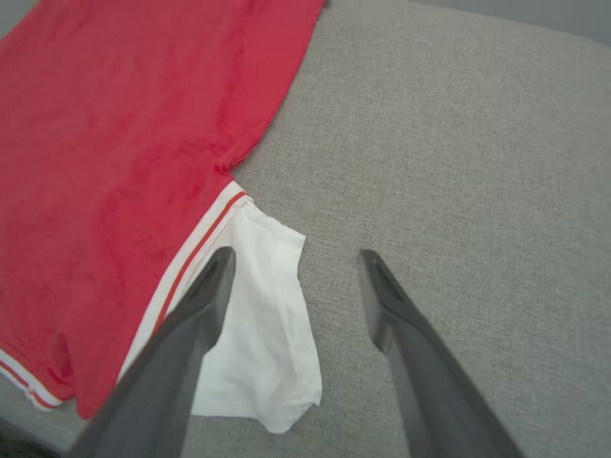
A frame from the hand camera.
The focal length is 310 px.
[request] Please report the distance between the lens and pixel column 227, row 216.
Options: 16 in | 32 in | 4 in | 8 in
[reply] 8 in
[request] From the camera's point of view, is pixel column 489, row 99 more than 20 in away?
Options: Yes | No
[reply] No
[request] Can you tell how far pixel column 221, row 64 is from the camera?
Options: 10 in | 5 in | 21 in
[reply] 10 in
